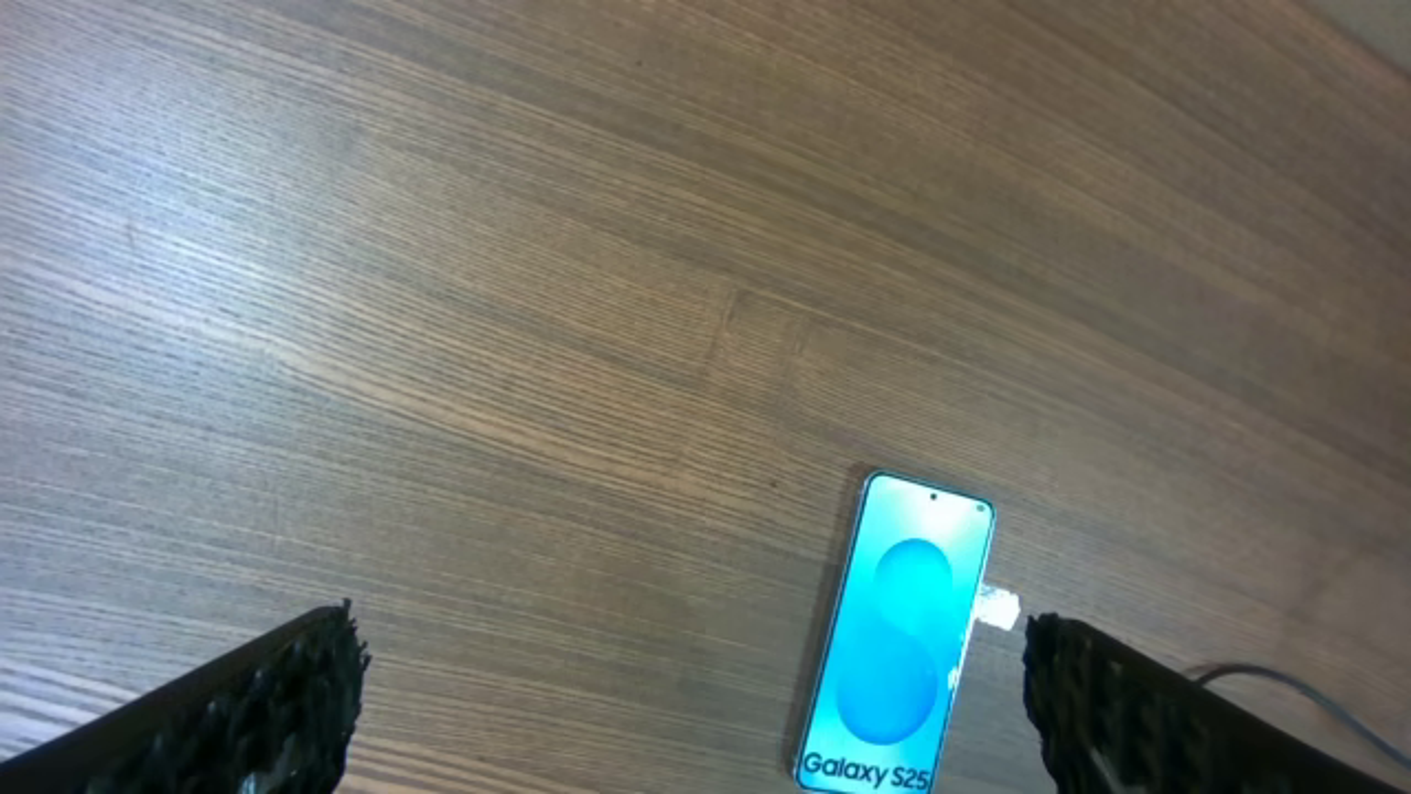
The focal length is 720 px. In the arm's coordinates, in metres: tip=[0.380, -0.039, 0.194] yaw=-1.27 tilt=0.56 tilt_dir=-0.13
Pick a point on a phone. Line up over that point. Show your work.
Phone: at (922, 528)
Spot straight below the gripper: (573, 502)
Error right in the image ~ 0.160 m
Error up in the image ~ -0.013 m
Image right, in the arm's axes = (cos(yaw), sin(yaw)) = (cos(-1.27), sin(-1.27)) = (0.296, -0.955)
Image up, in the arm's axes = (-sin(yaw), cos(yaw)) = (0.955, 0.296)
Move = error right * image right + error up * image up = 0.160 * (0.296, -0.955) + (-0.013) * (0.955, 0.296) = (0.035, -0.157) m
New position = tip + move = (0.380, -0.039) + (0.035, -0.157) = (0.415, -0.196) m
Distance to move = sqrt(0.035**2 + (-0.157)**2) = 0.161 m
Lined up before moving (within 0.02 m)? 0.161 >= 0.02, so no
